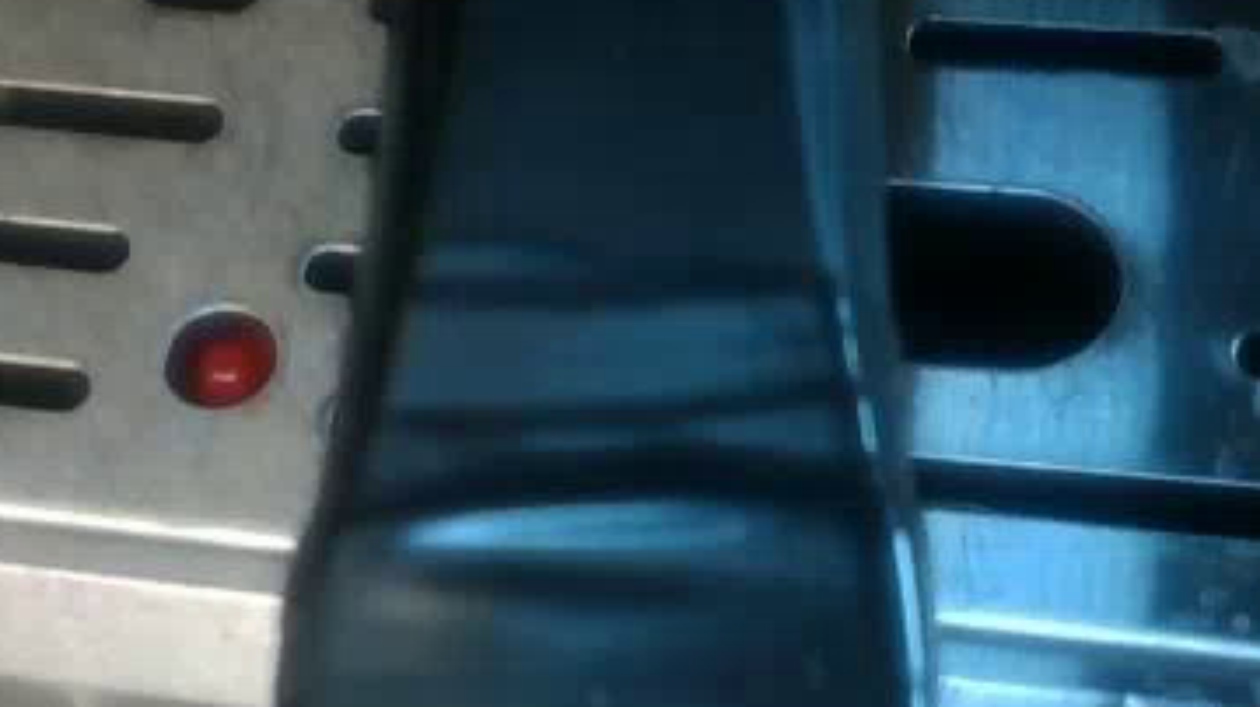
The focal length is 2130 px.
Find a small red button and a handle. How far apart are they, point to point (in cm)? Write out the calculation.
Small red button: at (222, 365), depth ≈ 21.4 cm
Handle: at (610, 355), depth ≈ 10.7 cm
Gap across the image ≈ 3.8 cm
Depth gap = 21.4 - 10.7 = 10.7 cm
Distance = sqrt(gap across the image^2 + depth gap^2) = sqrt(3.8^2 + 10.7^2) = 11.4 cm
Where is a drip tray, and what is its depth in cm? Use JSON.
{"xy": [1258, 530], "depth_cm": 19.2}
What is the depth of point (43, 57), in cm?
23.2
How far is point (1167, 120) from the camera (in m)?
0.208
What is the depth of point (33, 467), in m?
0.213
